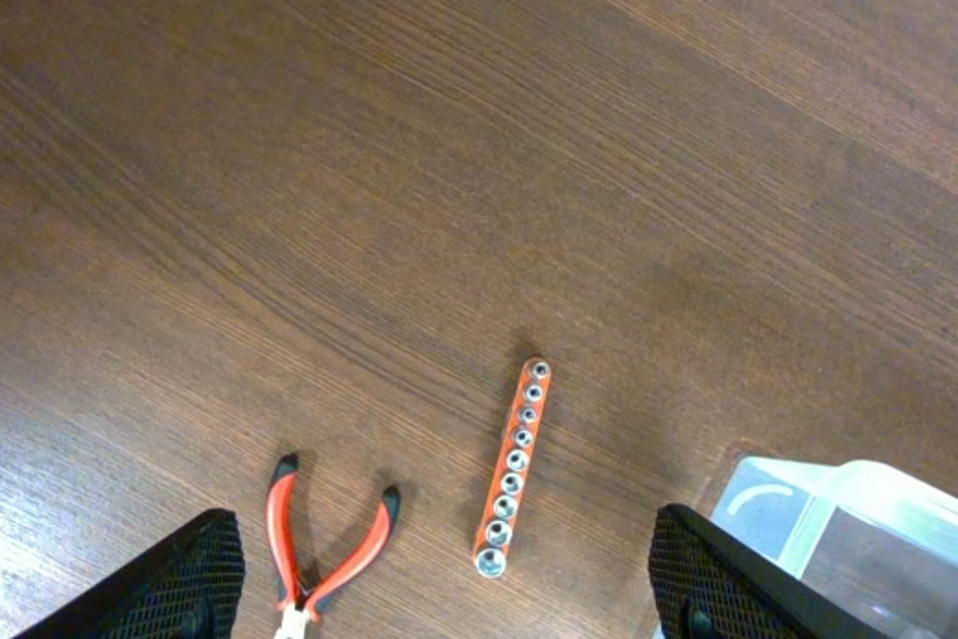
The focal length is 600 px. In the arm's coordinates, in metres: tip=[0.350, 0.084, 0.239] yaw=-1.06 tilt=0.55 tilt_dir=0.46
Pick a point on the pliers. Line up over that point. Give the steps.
Pliers: at (304, 603)
Where the gripper would land: (435, 427)
Error right in the image: about -0.070 m
Error up in the image: about -0.095 m
Image right, in the arm's axes = (cos(yaw), sin(yaw)) = (cos(-1.06), sin(-1.06)) = (0.489, -0.872)
Image up, in the arm's axes = (-sin(yaw), cos(yaw)) = (0.872, 0.489)
Move = error right * image right + error up * image up = -0.070 * (0.489, -0.872) + (-0.095) * (0.872, 0.489) = (-0.117, 0.015) m
Goal = tip + move = (0.350, 0.084) + (-0.117, 0.015) = (0.233, 0.099) m
Length of the move = sqrt((-0.117)^2 + 0.015^2) = 0.118 m
Lined up before moving (within 0.02 m)? 0.118 >= 0.02, so no
